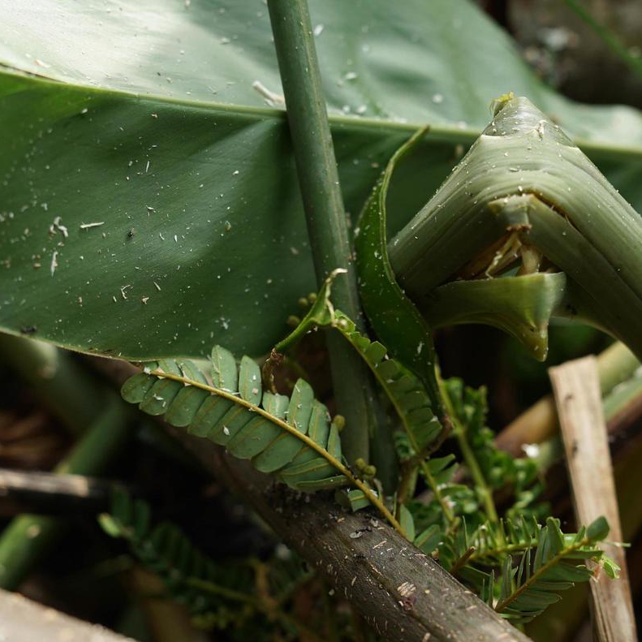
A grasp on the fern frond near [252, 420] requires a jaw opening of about 26 mm.
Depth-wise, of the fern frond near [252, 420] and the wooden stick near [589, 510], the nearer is the fern frond.
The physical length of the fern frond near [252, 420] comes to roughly 82 mm.
